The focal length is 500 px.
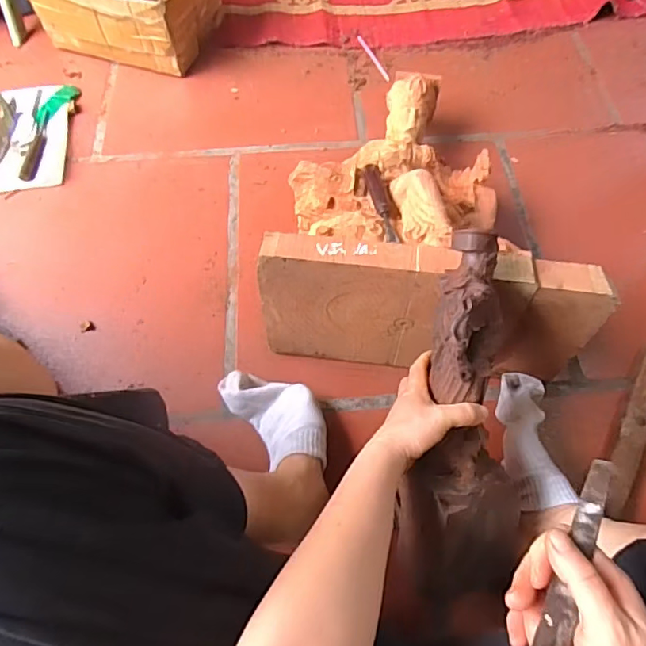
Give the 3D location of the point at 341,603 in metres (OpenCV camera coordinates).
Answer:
(0.012, 0.184, 0.342)

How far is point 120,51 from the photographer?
1024mm

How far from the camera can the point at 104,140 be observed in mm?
974

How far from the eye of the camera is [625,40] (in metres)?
1.088

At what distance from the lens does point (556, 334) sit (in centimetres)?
62.2

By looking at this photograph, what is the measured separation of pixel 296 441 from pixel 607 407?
0.443 meters

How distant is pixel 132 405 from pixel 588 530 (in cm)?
36.0

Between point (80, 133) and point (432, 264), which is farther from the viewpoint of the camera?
point (80, 133)

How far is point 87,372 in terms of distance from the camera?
0.769m

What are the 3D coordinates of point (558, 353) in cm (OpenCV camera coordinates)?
(31.0, 4.0, 66.0)

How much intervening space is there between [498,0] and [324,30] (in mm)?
429

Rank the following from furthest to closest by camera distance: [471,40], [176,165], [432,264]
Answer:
[471,40]
[176,165]
[432,264]

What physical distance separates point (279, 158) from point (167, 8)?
13.76 inches

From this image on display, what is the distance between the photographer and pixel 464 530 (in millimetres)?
490

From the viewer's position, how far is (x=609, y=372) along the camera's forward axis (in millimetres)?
794

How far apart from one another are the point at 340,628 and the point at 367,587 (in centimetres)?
4.1

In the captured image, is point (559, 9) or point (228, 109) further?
point (559, 9)

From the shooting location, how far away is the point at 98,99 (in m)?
1.025

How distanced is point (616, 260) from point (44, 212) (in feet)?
3.276

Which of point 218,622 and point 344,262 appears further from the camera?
point 344,262

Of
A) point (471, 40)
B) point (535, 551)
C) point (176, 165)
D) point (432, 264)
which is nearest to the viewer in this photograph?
point (535, 551)

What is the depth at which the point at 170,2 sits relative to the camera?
92.7 centimetres

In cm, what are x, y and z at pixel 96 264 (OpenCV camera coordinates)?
(-38.1, -10.0, 85.2)
